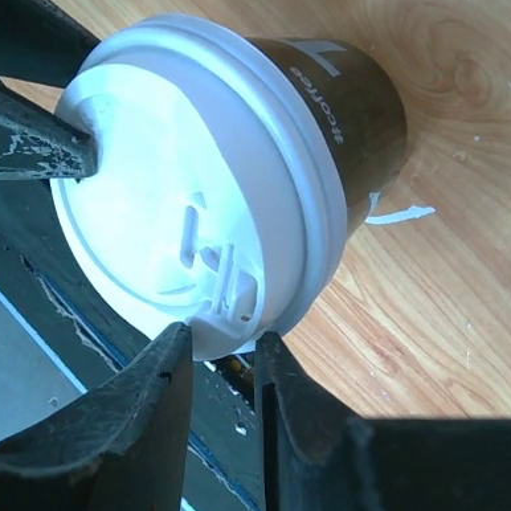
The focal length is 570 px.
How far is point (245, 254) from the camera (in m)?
0.127
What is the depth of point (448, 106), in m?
0.192
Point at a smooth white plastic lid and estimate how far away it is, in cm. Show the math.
Position in the image: (203, 221)
Edges: (123, 32), (262, 332)
Apparent span = √((262 − 123)² + (332 − 32)²) = 331 px
True span ≈ 7.9 cm
Depth = focal length × true span / apparent span = 570 × 7.9 / 331 = 13.6 cm
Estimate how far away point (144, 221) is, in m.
0.143
